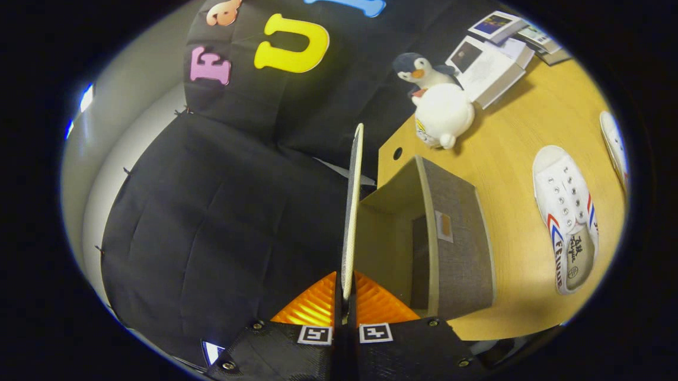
Quick one: the box at [457, 243] or pixel [269, 233], which is farther out from the camera?
[a] pixel [269, 233]
[b] the box at [457, 243]
-> a
Quick one: pixel [235, 317] or pixel [489, 205], which is farther out from the camera?
[a] pixel [489, 205]
[b] pixel [235, 317]
-> b
Quick one: pixel [220, 118] or pixel [351, 107], which is farther out from the camera?
[a] pixel [220, 118]
[b] pixel [351, 107]
-> a
Quick one: pixel [457, 297] or pixel [230, 228], which is farther out from the camera?
[a] pixel [230, 228]
[b] pixel [457, 297]
-> a
Quick check: how far is pixel [351, 107] from the box at [457, 243]?
[a] 127.3 cm
[b] 79.5 cm
-> b
